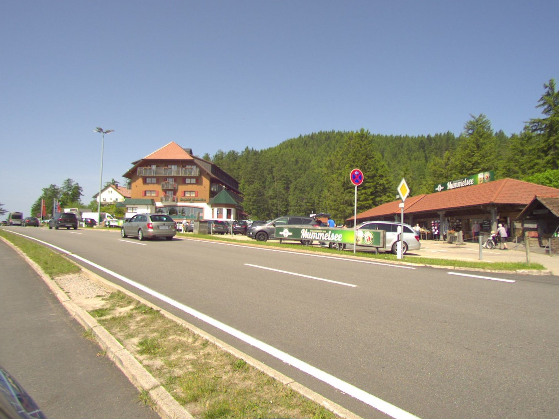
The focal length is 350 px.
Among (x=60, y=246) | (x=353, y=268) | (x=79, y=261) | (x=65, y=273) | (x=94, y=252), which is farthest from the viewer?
(x=60, y=246)

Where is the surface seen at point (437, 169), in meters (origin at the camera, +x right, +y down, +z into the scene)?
(31.51, -7.86, 69.41)

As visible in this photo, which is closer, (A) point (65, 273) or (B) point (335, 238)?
(A) point (65, 273)

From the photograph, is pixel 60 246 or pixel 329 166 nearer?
pixel 60 246

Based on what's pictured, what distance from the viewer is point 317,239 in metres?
14.6

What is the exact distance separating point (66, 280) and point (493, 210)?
27.9 m

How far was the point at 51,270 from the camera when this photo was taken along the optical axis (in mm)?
8583

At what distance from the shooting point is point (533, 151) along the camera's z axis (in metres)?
56.2

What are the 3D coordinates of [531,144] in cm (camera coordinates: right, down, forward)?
(5000, -1266, 6880)

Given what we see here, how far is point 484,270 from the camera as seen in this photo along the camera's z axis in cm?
943

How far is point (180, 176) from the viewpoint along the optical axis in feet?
255

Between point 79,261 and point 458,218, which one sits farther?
point 458,218

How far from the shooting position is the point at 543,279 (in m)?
8.30

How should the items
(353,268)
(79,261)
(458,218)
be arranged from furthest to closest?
1. (458,218)
2. (79,261)
3. (353,268)

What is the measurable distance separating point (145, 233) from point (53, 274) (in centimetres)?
970

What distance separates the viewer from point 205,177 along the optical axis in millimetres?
78938

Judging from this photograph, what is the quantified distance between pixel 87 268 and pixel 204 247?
22.6ft

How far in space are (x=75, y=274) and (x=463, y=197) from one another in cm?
3314

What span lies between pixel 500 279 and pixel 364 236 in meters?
5.15

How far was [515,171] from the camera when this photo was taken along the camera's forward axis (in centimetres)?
6793

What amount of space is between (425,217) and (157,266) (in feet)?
115

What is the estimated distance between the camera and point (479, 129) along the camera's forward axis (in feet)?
206

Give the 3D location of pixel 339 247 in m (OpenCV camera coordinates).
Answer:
(2.38, 1.46, 13.81)
